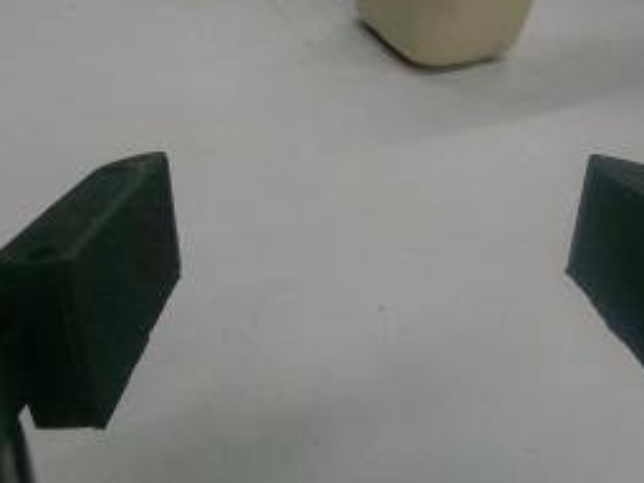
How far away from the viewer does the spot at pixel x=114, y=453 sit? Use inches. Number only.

5.7

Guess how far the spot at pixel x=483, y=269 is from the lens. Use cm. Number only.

20.5

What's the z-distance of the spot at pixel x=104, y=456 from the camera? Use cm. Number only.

14.5

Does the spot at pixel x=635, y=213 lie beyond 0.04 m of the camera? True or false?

true

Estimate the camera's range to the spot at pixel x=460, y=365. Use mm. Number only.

175

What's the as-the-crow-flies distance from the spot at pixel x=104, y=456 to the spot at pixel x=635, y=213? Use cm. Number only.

13.5

